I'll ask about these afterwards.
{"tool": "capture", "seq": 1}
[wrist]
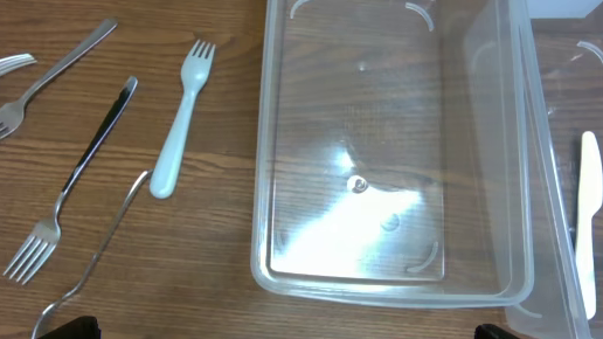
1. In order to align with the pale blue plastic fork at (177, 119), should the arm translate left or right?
left
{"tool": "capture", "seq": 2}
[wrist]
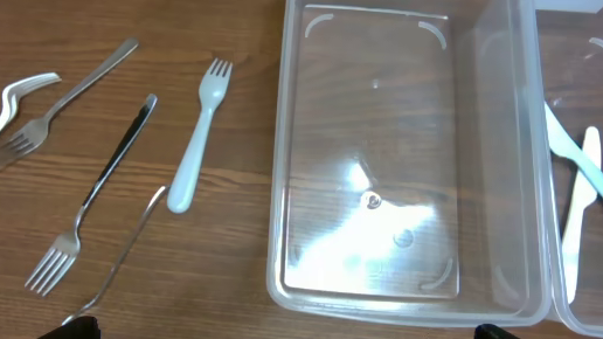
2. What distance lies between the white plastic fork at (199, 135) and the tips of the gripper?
approx. 0.293m
